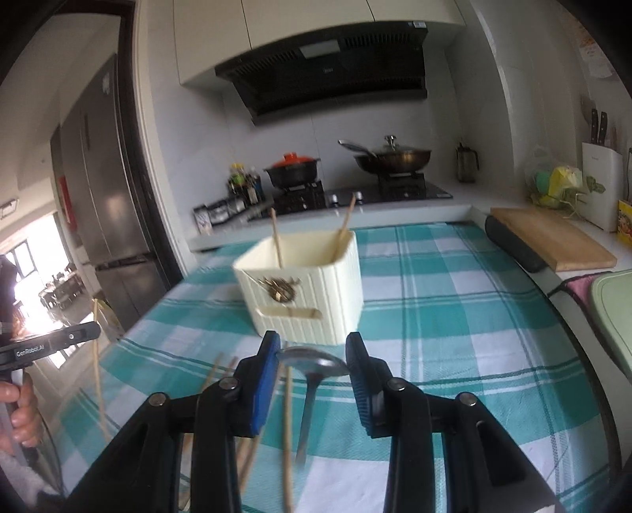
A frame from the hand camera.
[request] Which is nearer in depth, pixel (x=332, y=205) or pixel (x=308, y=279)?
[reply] Pixel (x=308, y=279).
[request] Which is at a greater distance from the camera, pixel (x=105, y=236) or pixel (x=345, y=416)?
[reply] Pixel (x=105, y=236).
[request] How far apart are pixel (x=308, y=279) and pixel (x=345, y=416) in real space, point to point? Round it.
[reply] 6 inches.
